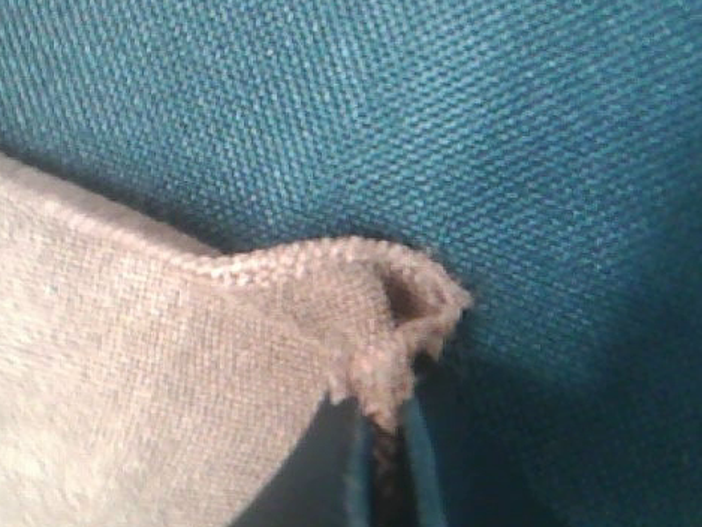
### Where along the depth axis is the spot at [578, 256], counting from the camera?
106 mm

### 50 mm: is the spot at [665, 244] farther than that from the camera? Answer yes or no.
Yes

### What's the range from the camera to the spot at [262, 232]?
114 mm

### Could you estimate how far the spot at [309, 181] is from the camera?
111 mm

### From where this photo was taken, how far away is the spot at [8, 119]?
121 mm

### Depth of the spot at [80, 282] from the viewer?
118 mm

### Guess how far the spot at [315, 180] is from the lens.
111 mm

